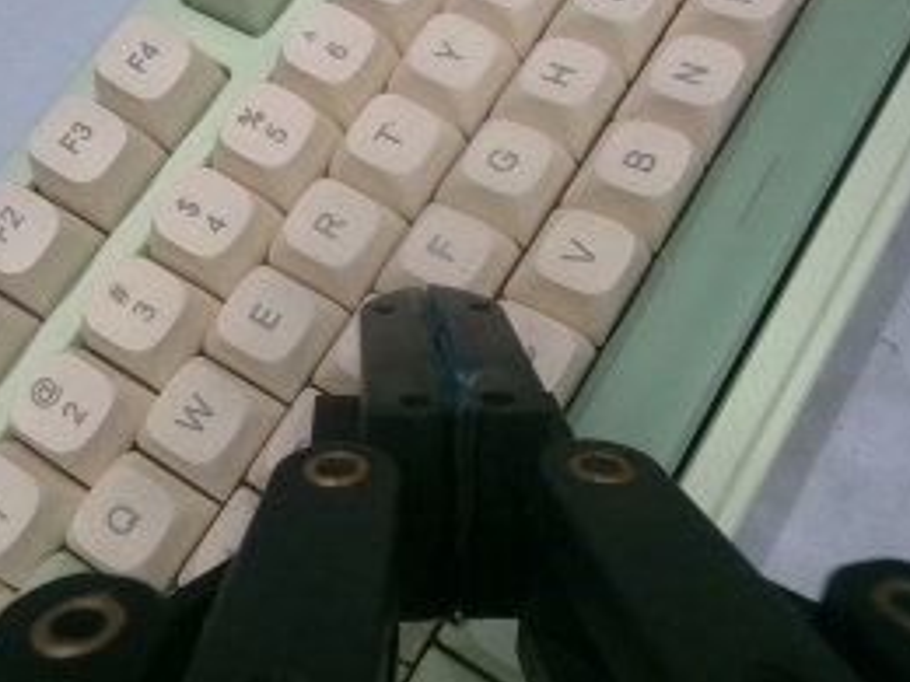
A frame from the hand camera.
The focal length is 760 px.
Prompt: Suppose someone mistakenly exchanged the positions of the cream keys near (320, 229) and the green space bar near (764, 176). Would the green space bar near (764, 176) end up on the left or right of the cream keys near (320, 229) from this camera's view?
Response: left

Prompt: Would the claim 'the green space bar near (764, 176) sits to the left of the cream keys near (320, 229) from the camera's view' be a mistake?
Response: yes

